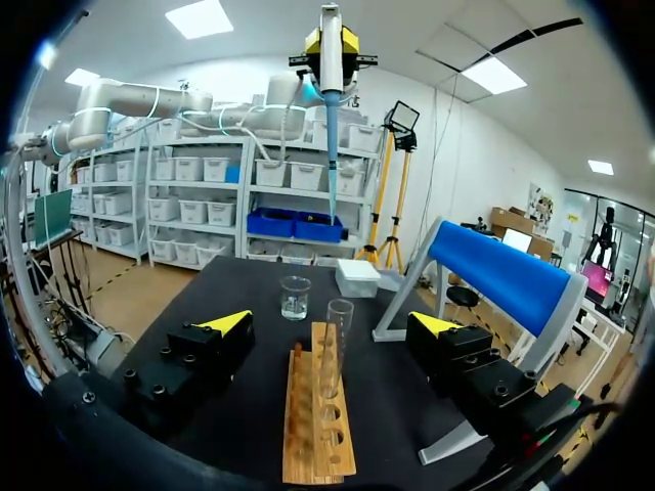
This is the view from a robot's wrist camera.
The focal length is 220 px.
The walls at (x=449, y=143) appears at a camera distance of 234 centimetres.
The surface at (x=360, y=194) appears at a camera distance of 222 centimetres.
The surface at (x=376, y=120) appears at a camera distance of 220 centimetres.
